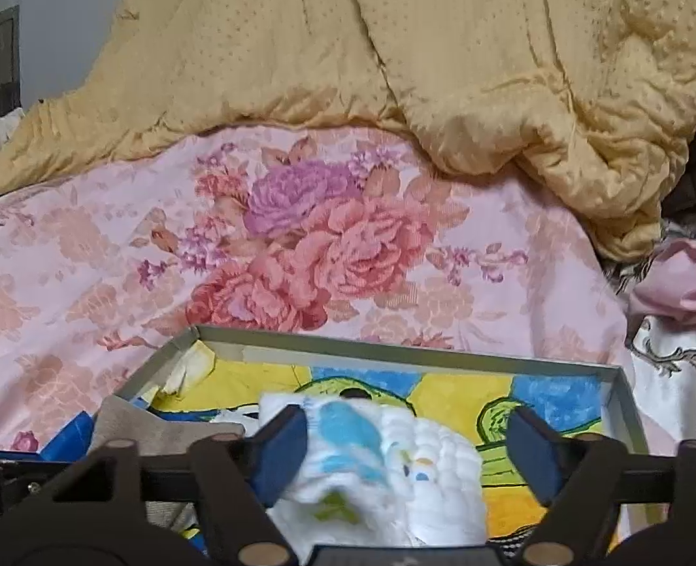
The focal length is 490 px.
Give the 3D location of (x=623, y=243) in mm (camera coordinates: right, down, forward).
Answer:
(321, -49, 502)

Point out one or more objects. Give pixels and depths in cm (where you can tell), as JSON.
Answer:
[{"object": "yellow quilt", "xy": [401, 6], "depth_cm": 66.1}, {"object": "box", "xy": [399, 354], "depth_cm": 36.1}, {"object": "white quilted cloth", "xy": [401, 464]}]

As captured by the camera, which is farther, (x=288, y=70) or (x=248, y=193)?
(x=288, y=70)

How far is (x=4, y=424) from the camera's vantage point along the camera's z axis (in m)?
0.30

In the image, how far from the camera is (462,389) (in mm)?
340

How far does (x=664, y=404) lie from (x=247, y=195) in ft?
1.60

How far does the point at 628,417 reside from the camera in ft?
0.87

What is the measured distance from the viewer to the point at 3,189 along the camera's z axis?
1.891 feet

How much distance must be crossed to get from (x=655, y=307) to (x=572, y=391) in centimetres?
13.4

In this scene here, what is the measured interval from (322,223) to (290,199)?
0.195 feet

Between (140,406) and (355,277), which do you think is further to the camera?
(355,277)

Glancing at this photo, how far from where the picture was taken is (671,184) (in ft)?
1.58

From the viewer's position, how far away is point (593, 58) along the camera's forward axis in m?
0.56

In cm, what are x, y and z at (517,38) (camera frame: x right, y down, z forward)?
(24.4, -37.3, 63.3)

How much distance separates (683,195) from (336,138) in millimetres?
464

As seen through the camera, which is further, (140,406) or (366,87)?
(366,87)

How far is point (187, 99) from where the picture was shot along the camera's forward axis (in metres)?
0.67

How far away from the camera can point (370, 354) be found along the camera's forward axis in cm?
36.8
